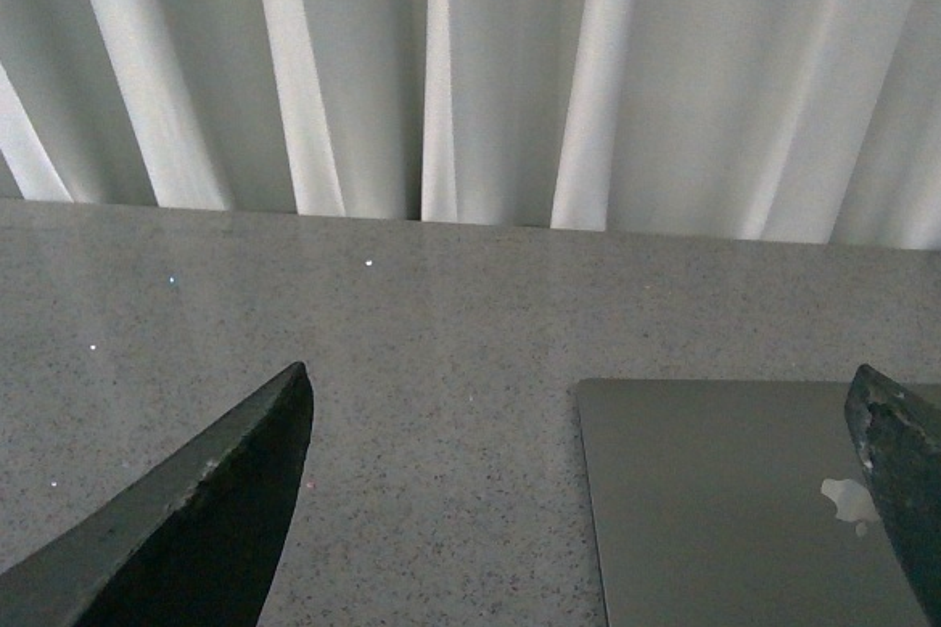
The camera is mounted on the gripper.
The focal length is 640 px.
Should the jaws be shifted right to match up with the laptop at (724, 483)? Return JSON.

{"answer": true}

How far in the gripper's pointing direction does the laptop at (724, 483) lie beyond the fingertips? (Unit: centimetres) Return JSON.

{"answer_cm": 18.9}

